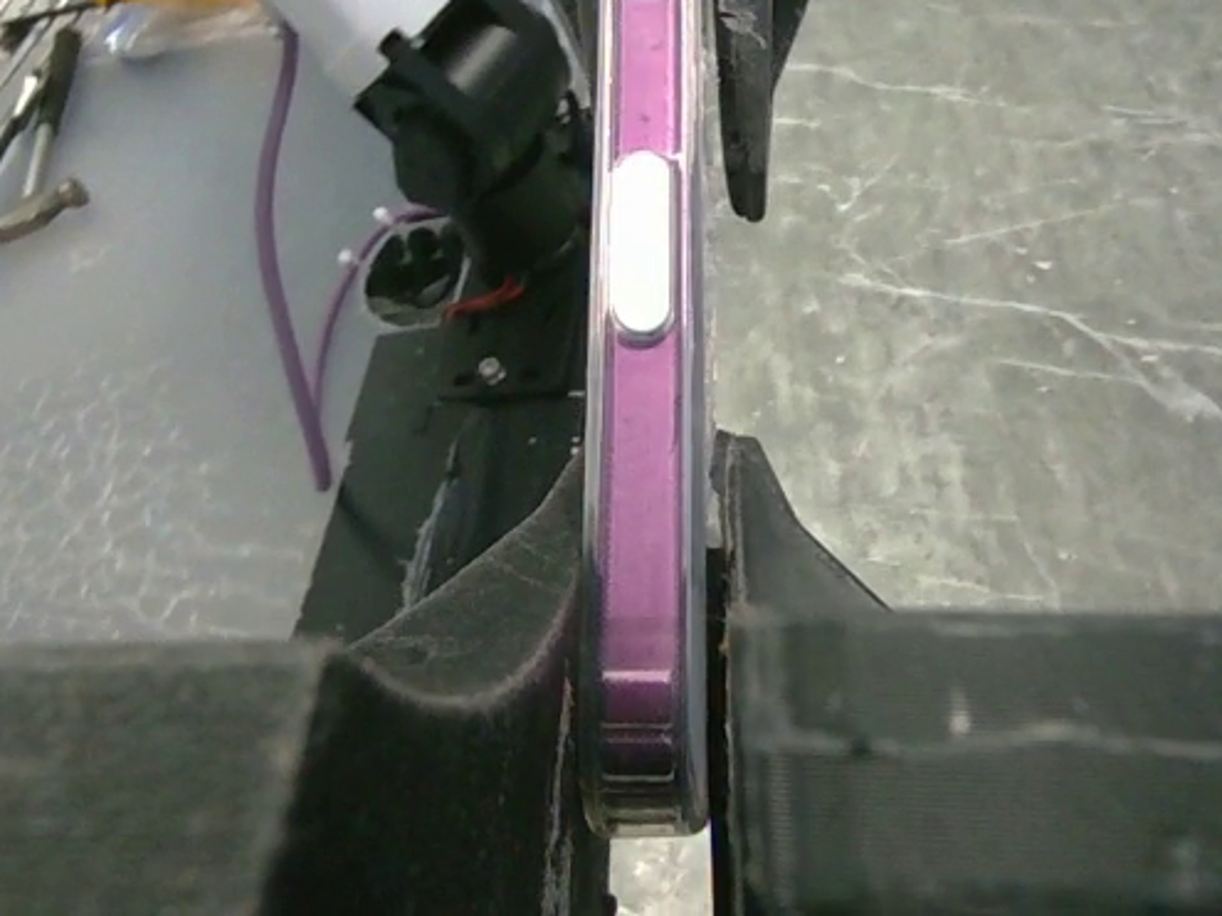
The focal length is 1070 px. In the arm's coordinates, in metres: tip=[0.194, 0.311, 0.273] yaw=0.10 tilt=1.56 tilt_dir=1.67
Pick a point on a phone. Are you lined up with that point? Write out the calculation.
Phone: pixel (645, 433)
Going straight down, the gripper lands at: (908, 882)
Offset right in the image: about 0.008 m, ignoring height (the point only appears left of the landing spot because of the viewpoint)
Offset up in the image: about -0.027 m, ignoring height (the point only appears above the landing spot because of the viewpoint)
Image right, in the arm's axes = (cos(yaw), sin(yaw)) = (cos(0.10), sin(0.10)) = (0.995, 0.100)
Image up, in the arm's axes = (-sin(yaw), cos(yaw)) = (-0.100, 0.995)
Move = offset right * image right + offset up * image up = 0.008 * (0.995, 0.100) + (-0.027) * (-0.100, 0.995) = (0.011, -0.026) m
New position = tip + move = (0.194, 0.311) + (0.011, -0.026) = (0.205, 0.285) m
Length of the move = sqrt(0.011^2 + (-0.026)^2) = 0.028 m
Lined up (within 0.02 m)? 0.028 >= 0.02, so no
